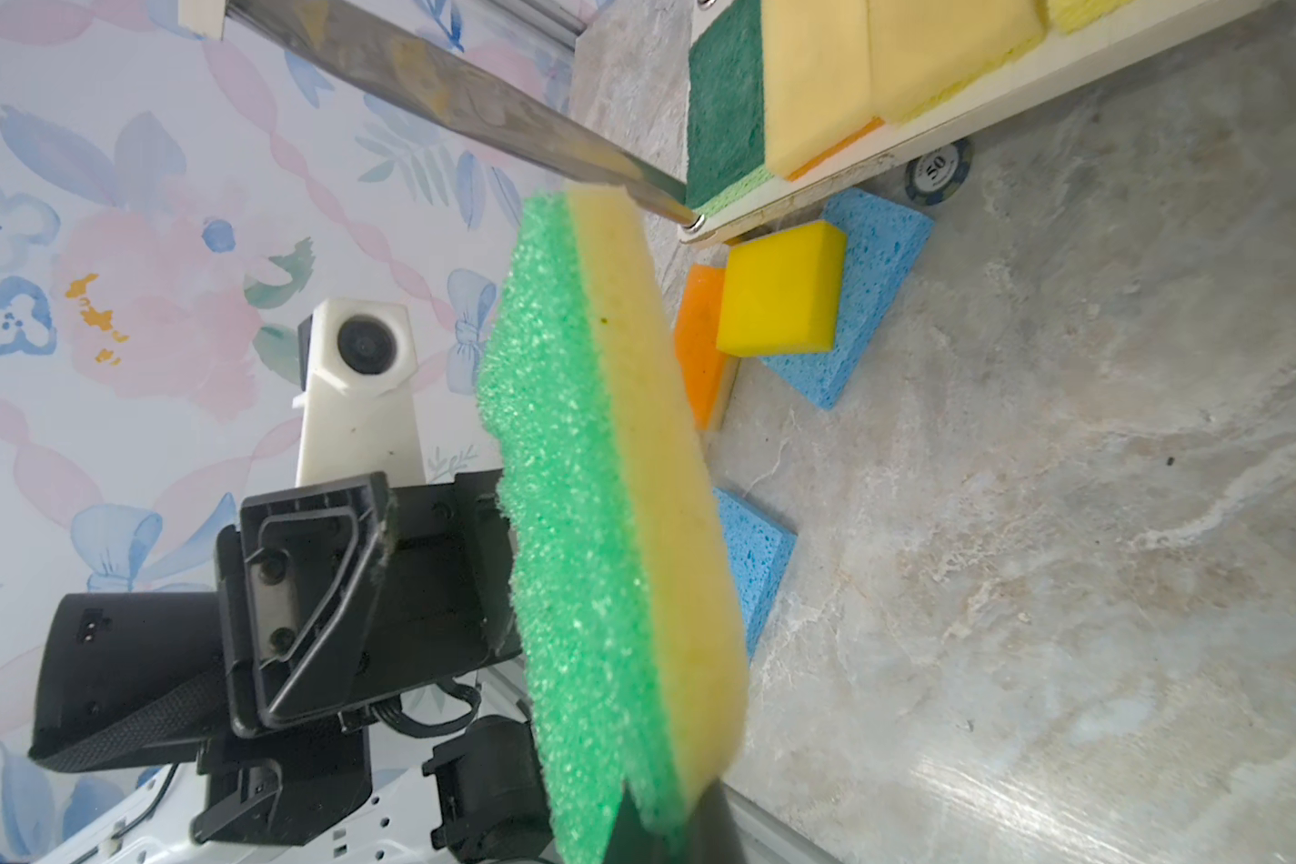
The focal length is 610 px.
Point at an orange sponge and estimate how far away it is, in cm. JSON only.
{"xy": [711, 370], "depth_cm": 46.5}
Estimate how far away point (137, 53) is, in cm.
55.8
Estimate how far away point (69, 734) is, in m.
0.215
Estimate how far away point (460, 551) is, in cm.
23.4
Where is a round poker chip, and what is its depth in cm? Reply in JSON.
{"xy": [935, 176], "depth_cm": 35.5}
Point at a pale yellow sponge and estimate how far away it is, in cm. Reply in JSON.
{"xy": [953, 14], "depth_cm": 26.8}
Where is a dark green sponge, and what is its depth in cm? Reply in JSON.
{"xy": [723, 135], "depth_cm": 38.3}
